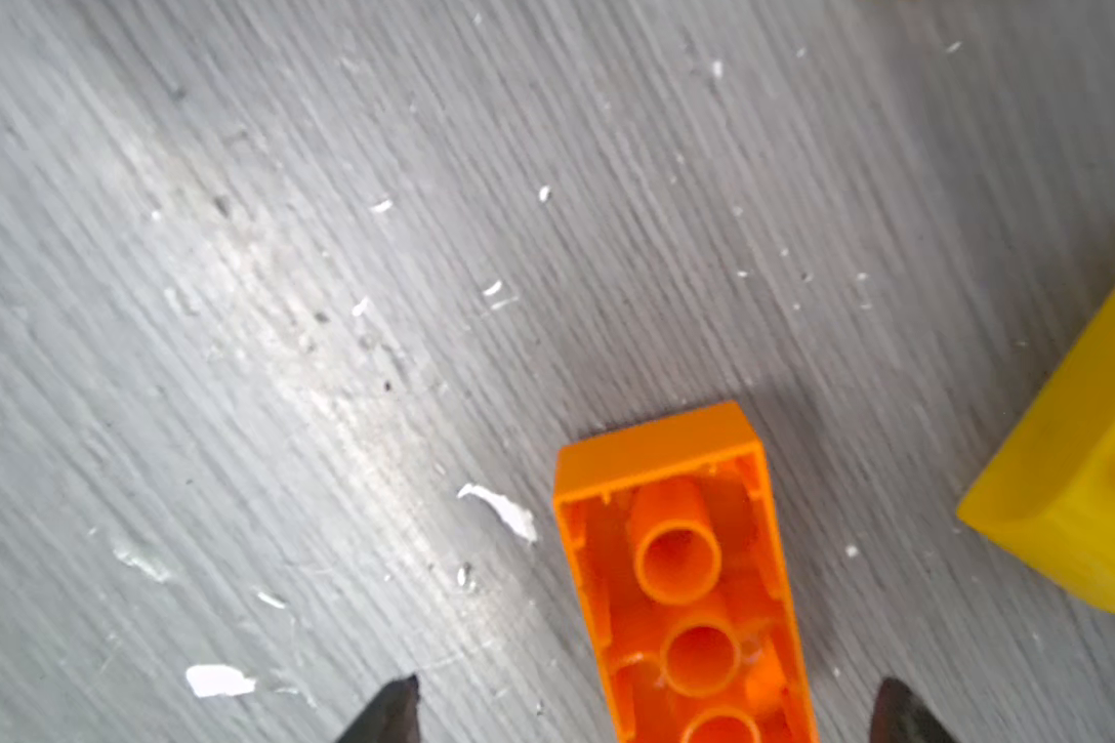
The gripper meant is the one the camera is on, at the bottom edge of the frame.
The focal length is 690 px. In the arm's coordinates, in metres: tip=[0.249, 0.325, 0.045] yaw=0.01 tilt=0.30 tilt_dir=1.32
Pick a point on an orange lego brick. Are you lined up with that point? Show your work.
Orange lego brick: pixel (662, 490)
Going straight down, the gripper lands at: (658, 665)
Error right in the image ≈ 0.000 m
Error up in the image ≈ 0.025 m
Image right, in the arm's axes = (cos(yaw), sin(yaw)) = (cos(0.01), sin(0.01)) = (1.000, 0.010)
Image up, in the arm's axes = (-sin(yaw), cos(yaw)) = (-0.010, 1.000)
Move = error right · image right + error up · image up = 0.000 · (1.000, 0.010) + 0.025 · (-0.010, 1.000) = (0.000, 0.025) m
Goal = tip + move = (0.249, 0.325) + (0.000, 0.025) = (0.249, 0.350) m
Distance to move = √(0.000² + 0.025²) = 0.025 m
Lined up (within 0.02 m)? 0.025 ≥ 0.02, so no
